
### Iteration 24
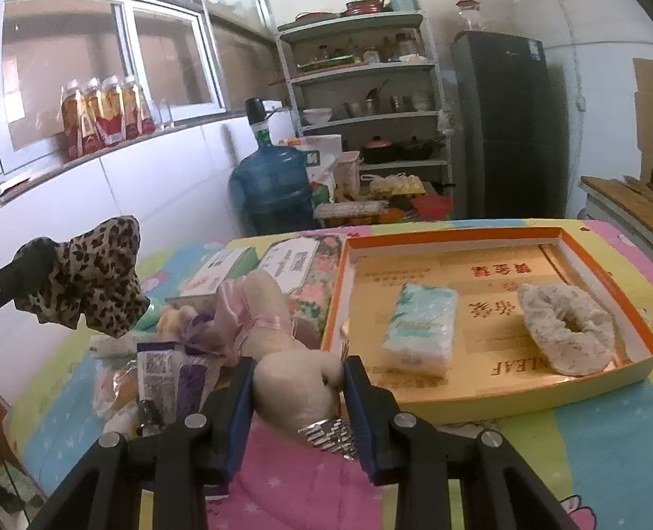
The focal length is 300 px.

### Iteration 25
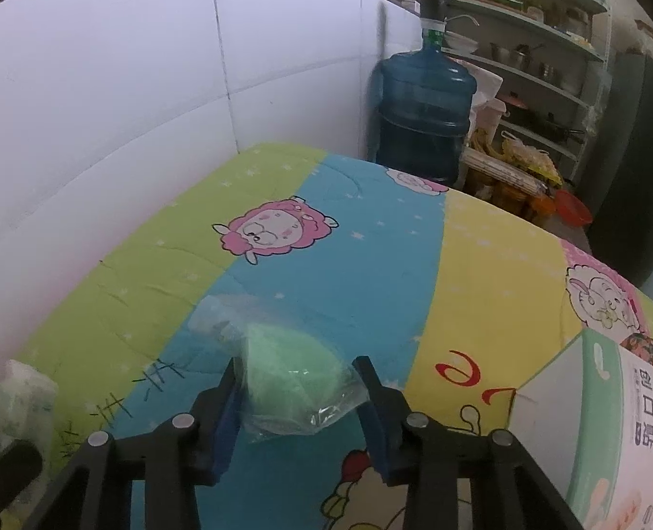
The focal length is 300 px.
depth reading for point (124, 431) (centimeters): 10.7
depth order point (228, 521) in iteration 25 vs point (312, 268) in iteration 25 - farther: point (312, 268) in iteration 25
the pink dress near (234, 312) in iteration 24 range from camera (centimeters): 13.0
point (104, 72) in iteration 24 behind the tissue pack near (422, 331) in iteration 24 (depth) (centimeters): 30.4
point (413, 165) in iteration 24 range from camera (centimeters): 188.6
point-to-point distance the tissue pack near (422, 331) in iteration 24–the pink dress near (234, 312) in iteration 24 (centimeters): 13.8
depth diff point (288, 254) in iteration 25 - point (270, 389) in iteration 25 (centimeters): 10.0
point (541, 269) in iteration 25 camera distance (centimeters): 19.3
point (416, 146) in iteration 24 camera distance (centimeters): 185.8
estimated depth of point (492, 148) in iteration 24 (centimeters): 151.3
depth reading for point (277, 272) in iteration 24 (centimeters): 26.0
